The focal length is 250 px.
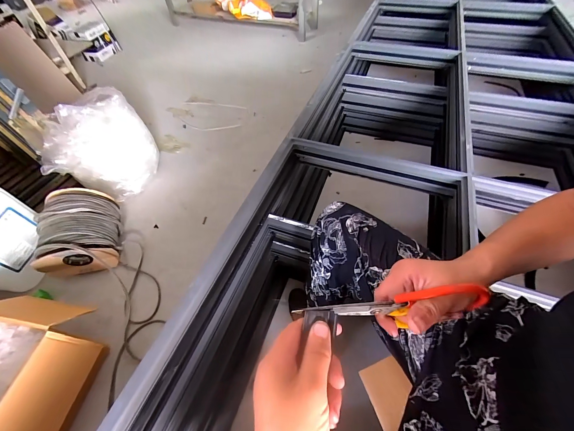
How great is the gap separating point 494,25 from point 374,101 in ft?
3.62

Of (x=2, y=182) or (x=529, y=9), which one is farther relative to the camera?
(x=529, y=9)

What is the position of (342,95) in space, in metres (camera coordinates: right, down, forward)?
(0.306, -0.662, 1.376)

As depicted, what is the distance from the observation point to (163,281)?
101.6cm

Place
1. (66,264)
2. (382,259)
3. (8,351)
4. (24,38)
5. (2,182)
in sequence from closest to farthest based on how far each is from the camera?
(382,259)
(8,351)
(66,264)
(2,182)
(24,38)

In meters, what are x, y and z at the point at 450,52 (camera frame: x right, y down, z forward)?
(0.838, -0.834, 1.277)

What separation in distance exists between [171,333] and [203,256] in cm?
59.5

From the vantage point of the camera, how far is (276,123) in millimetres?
1672

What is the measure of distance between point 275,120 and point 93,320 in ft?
4.67

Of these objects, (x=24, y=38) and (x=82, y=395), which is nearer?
(x=82, y=395)

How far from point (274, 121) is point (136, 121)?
2.666 ft

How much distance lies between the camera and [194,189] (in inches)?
53.38

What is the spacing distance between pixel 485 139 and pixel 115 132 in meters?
1.83

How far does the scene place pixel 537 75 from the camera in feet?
3.99

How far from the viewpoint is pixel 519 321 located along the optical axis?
34.8 centimetres

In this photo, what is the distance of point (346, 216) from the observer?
541 millimetres

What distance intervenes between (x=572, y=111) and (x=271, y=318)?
155.5 cm

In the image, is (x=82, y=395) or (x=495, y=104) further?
(x=495, y=104)

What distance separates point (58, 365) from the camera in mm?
646

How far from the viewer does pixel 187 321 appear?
21.63 inches

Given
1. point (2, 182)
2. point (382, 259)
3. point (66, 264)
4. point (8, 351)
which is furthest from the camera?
point (2, 182)

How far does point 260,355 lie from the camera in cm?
80.4

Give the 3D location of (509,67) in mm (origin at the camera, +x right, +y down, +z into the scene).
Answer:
(1088, -725, 1219)
